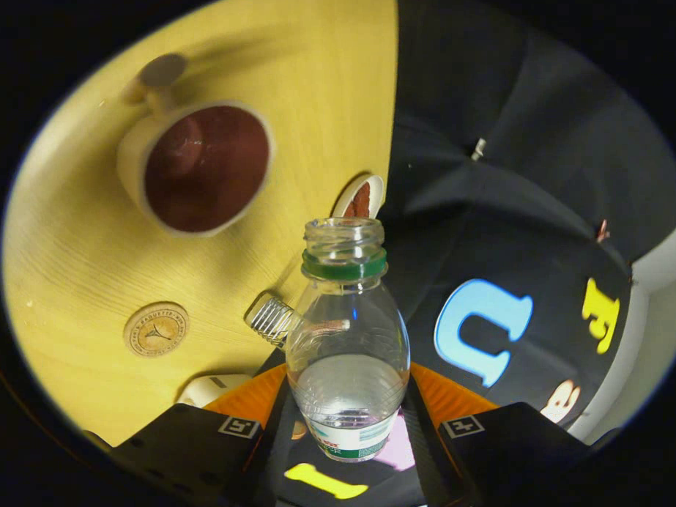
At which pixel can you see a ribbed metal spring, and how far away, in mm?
[272, 319], 365 mm

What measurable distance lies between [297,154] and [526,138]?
84.5 centimetres

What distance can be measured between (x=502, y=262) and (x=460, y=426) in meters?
0.781

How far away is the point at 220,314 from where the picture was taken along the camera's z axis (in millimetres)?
324

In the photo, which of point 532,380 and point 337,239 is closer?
point 337,239

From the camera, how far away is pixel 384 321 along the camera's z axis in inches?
3.69

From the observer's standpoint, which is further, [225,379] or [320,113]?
[225,379]

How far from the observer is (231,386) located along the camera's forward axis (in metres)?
0.320

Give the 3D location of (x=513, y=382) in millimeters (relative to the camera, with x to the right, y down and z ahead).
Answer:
(540, 451, 485)

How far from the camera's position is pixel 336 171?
42.5 centimetres

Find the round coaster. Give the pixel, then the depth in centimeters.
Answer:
[156,329], 21.2 centimeters

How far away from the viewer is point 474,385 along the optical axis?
507 millimetres

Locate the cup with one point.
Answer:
[200, 168]

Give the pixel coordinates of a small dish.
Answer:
[360, 198]

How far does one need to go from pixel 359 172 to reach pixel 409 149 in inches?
21.17

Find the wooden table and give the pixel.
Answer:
(83, 234)

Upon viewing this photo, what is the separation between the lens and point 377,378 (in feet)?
0.290

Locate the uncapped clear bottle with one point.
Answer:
(347, 344)

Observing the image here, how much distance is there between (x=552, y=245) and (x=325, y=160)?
2.949 ft

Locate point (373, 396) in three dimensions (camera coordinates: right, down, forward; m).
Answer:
(0.015, 0.072, 0.088)

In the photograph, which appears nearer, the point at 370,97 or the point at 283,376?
the point at 283,376

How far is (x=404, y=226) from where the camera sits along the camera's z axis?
77.2 centimetres

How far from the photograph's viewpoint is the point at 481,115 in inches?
24.14
